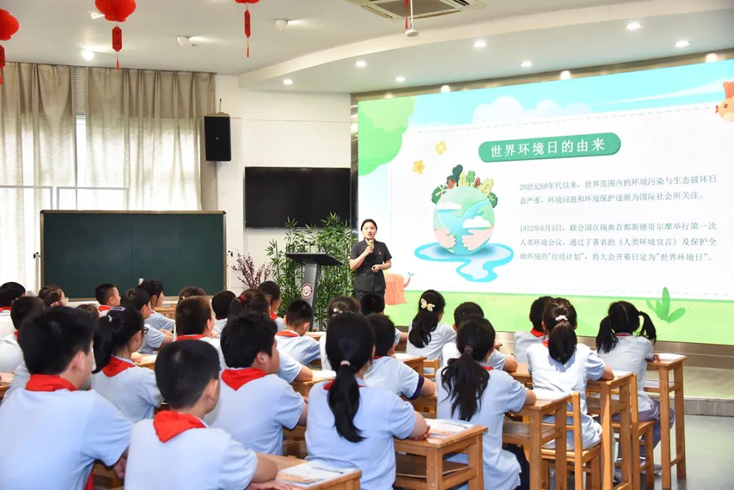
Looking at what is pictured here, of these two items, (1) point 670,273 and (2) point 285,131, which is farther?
(2) point 285,131

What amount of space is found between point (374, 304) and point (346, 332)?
266 cm

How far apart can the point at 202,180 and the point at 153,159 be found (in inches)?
23.2

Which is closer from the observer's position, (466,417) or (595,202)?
(466,417)

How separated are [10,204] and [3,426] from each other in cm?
697

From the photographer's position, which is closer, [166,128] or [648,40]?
[648,40]

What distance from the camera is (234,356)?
8.29ft

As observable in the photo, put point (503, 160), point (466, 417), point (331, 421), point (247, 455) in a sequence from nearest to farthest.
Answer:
point (247, 455) < point (331, 421) < point (466, 417) < point (503, 160)

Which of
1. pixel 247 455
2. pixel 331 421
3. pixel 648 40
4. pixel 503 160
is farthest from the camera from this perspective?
pixel 503 160

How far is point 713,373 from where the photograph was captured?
691cm

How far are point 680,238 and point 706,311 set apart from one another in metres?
0.70

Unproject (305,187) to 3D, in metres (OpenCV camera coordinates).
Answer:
(-0.73, -0.67, 9.04)

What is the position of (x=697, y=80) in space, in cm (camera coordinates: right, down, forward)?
(304, -151, 706)

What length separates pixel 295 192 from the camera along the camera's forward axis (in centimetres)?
902

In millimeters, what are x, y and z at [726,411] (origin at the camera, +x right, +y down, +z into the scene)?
(2727, 1262, 5809)

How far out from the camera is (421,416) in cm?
245

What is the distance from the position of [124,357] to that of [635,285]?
18.6 ft

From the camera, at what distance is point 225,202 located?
8.94 metres

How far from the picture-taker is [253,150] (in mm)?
8992

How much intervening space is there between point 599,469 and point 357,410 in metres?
1.77

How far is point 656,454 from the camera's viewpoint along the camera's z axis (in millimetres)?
4742

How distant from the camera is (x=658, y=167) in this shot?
720cm

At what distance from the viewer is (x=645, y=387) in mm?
4277
